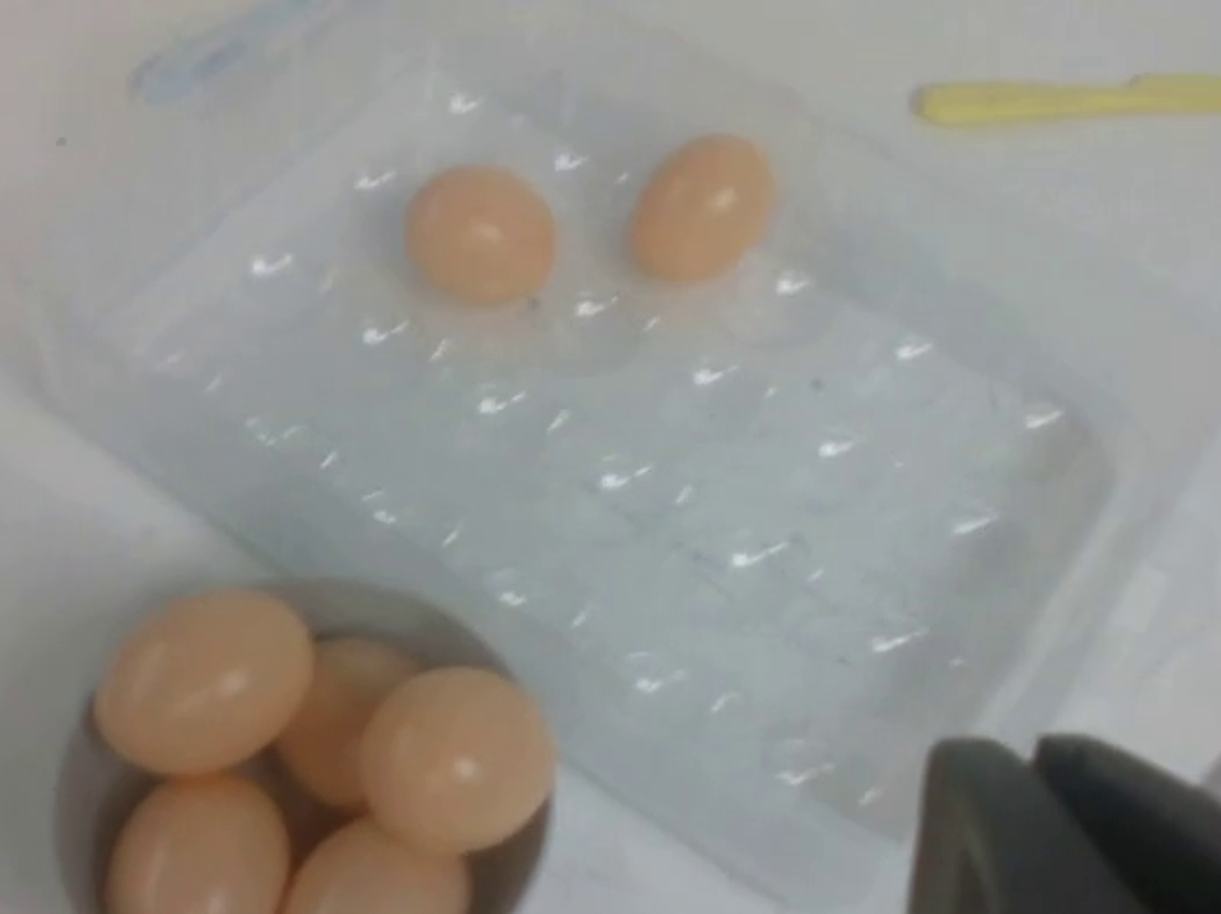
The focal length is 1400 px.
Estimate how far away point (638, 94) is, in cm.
54.3
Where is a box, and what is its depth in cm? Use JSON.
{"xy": [736, 559], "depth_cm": 43.8}
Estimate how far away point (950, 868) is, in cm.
10.1
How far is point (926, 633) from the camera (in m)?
0.429
